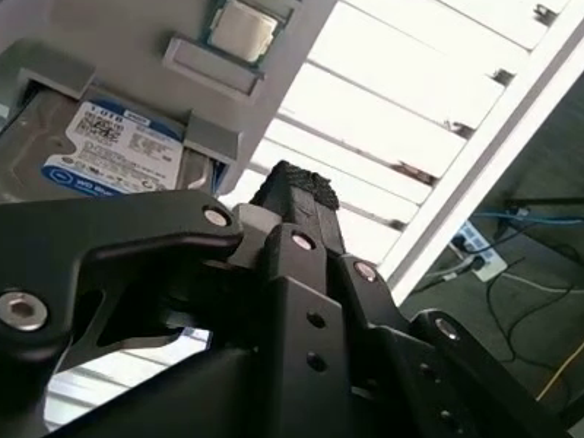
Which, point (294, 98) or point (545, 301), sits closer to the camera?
point (294, 98)

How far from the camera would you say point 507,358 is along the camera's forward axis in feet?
5.590

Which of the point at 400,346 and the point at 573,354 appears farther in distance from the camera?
the point at 573,354

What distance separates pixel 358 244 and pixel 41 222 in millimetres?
347

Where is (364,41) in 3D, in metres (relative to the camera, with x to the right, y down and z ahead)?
(0.042, -0.105, 0.346)

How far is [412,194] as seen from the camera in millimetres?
405

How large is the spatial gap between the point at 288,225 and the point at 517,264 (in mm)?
1503

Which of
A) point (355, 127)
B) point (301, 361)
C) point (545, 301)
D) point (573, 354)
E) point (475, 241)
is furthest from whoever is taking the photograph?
point (573, 354)

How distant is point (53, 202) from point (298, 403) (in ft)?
0.173

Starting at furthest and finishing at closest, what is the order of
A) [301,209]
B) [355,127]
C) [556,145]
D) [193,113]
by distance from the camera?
[556,145] > [355,127] > [193,113] > [301,209]

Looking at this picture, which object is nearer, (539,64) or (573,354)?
(539,64)

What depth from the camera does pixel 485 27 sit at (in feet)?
1.144

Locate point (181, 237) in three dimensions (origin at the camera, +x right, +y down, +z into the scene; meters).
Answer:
(-0.020, 0.003, 0.106)

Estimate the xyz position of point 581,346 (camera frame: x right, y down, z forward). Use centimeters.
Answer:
(82.9, 36.7, 169.1)

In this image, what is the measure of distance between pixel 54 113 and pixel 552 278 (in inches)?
59.35

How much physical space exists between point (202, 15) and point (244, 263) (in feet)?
0.795

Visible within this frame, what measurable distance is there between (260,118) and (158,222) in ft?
0.857

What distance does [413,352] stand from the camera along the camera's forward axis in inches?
4.02

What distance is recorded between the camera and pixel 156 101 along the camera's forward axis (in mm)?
345

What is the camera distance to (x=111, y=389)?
0.489 meters

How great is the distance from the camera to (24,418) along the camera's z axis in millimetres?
71

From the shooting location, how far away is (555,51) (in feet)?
1.172

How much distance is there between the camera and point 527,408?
0.109 meters
